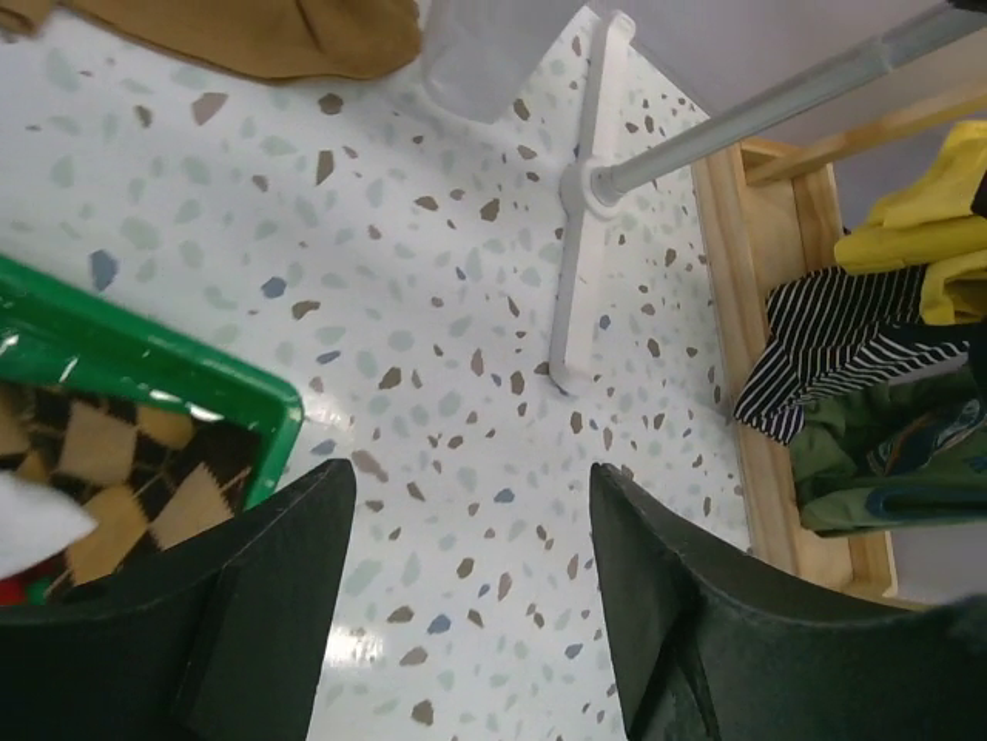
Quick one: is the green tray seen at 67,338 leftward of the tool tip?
Yes
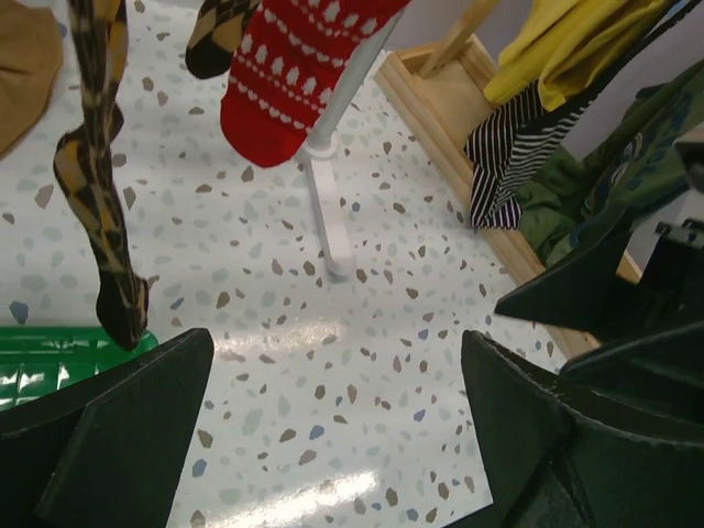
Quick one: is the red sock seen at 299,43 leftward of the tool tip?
Yes
